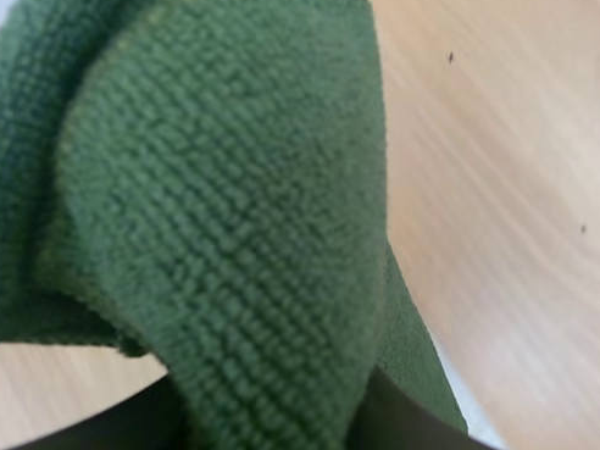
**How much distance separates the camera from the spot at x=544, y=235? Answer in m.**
0.237 m

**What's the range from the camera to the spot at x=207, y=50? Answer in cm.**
7.0 cm

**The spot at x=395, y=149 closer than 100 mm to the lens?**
no

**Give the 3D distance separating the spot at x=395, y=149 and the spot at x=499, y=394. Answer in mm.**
137 mm

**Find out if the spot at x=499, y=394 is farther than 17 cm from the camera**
yes

